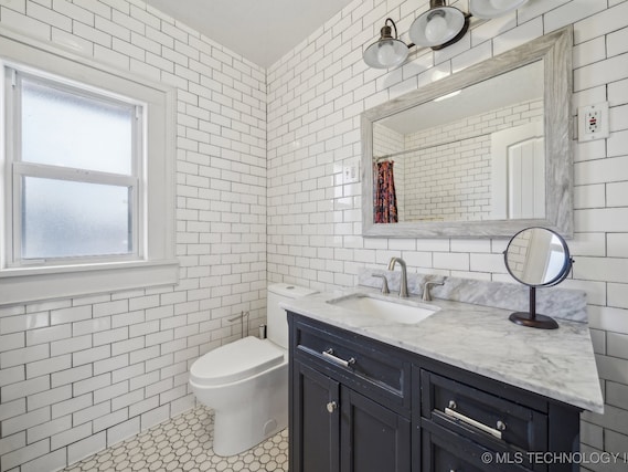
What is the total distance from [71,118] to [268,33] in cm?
142

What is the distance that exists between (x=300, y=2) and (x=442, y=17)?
40.3 inches

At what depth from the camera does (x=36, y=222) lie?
1.59 meters

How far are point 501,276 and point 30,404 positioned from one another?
2.46 metres

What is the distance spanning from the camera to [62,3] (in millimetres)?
1566

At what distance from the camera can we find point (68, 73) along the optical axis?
1590mm

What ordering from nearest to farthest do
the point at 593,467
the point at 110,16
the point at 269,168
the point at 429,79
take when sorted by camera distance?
the point at 593,467, the point at 429,79, the point at 110,16, the point at 269,168

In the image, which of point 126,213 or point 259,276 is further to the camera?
point 259,276

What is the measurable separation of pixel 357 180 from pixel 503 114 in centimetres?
83

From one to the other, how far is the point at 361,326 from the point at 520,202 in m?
0.85

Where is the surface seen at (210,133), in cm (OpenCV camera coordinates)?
(-79, -79, 211)

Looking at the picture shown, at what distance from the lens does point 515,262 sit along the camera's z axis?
0.96 meters

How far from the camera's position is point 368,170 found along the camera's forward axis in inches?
64.1

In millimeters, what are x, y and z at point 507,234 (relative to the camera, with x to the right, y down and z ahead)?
(833, -5, 1094)

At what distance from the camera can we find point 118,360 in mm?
1748

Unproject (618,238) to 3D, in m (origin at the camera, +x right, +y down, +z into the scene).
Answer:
(1.07, 0.01, 0.87)

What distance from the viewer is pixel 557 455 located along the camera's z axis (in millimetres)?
565

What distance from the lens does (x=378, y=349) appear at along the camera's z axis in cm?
91

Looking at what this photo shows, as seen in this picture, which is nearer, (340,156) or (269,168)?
(340,156)

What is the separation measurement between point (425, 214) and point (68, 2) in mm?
2319

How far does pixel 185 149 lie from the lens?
199 centimetres

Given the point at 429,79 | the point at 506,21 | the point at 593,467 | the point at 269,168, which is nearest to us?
the point at 593,467

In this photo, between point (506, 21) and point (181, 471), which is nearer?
point (506, 21)
